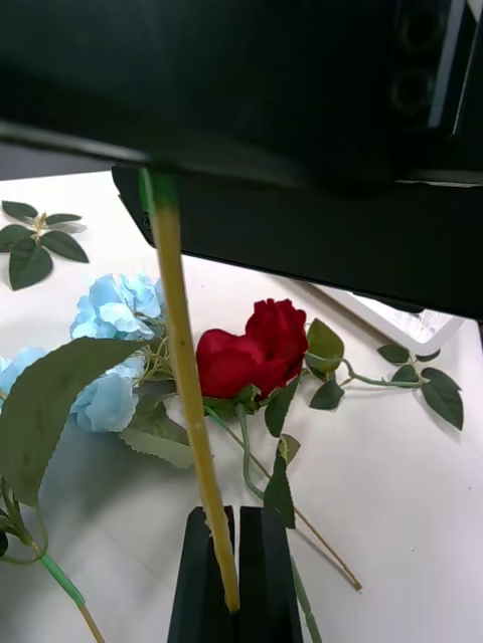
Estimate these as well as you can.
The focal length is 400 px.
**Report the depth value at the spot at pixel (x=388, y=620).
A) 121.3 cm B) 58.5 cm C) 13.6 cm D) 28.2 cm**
D) 28.2 cm

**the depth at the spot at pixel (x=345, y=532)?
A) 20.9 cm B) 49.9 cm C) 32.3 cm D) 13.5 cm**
C) 32.3 cm

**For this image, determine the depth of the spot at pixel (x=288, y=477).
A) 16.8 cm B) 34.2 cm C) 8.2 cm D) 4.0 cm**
B) 34.2 cm

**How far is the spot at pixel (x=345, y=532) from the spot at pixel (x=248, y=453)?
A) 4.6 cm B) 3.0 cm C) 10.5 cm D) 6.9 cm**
C) 10.5 cm

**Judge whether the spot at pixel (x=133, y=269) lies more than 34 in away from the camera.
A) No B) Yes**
A) No

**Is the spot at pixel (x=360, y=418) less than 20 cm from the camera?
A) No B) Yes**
A) No

